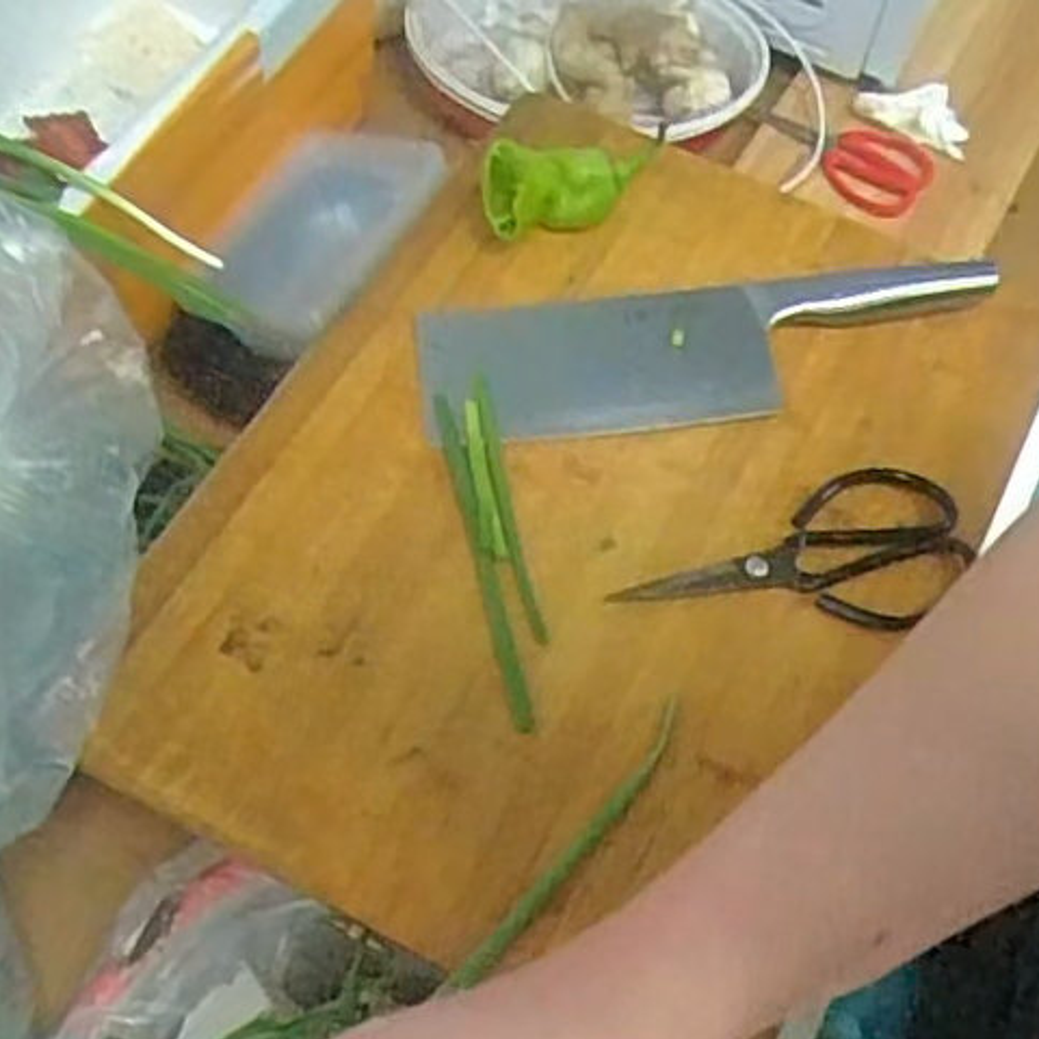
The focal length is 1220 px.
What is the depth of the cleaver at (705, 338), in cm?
63.0
